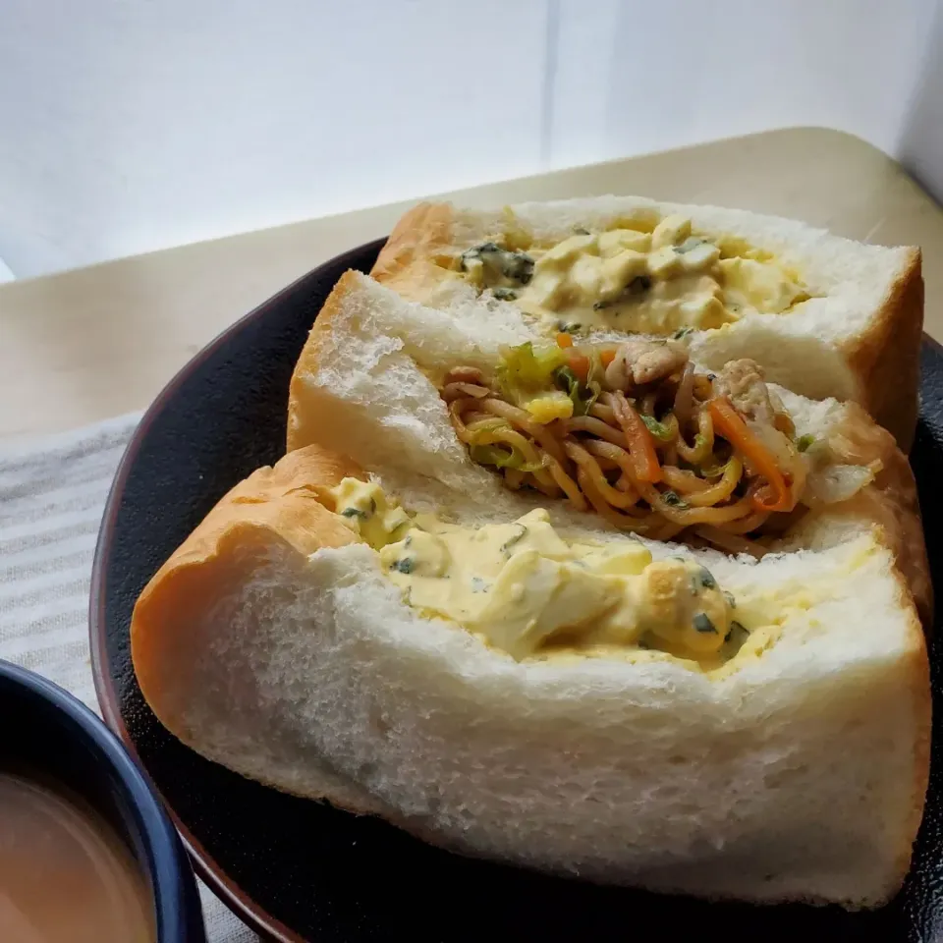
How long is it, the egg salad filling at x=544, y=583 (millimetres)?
64
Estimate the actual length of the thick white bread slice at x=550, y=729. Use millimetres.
123
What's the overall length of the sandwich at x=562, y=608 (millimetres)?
116
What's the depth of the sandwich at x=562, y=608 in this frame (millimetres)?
236
